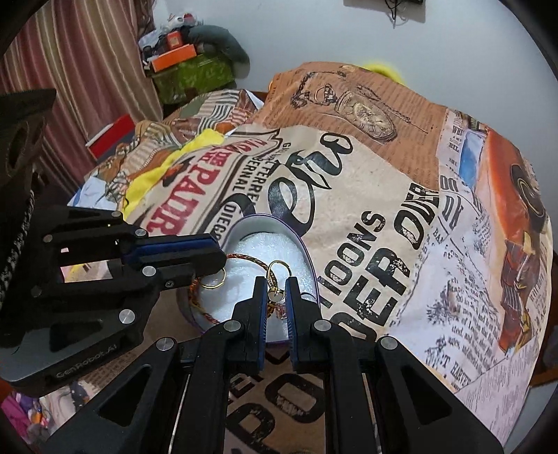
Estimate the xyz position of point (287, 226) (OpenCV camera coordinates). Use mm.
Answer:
(12, -4, 167)

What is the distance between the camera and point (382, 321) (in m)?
0.148

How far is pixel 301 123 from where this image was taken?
31.1 centimetres

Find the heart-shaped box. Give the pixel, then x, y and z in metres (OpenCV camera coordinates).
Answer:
(306, 259), at (0.025, 0.020, 0.155)

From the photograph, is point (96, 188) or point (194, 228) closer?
point (194, 228)

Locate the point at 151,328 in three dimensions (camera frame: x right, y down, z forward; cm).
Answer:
(-10.0, 8.1, 14.6)

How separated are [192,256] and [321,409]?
4.71 inches

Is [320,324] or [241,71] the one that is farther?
[241,71]

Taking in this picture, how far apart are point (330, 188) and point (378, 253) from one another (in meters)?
0.082

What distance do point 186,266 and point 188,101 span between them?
3.853 ft

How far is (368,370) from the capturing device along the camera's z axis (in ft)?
0.205

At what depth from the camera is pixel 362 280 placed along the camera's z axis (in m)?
0.164

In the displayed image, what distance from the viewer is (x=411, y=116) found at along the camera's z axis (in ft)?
1.195

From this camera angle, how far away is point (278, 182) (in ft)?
0.682

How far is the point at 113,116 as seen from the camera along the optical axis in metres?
1.127

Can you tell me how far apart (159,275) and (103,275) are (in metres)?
0.132

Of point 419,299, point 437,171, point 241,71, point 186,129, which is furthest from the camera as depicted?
point 241,71

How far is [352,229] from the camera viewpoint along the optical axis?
0.179 metres
